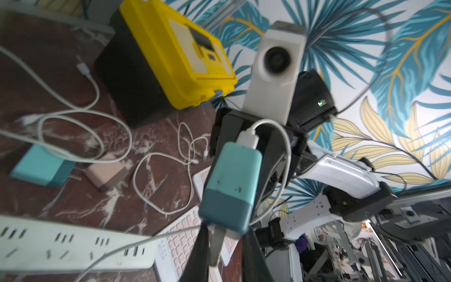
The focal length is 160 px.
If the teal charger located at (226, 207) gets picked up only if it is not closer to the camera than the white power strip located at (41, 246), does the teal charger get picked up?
No.

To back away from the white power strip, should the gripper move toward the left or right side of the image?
Right.

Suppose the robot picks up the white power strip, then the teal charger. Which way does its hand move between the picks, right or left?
Right.

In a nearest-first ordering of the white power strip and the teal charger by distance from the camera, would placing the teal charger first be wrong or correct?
Correct.

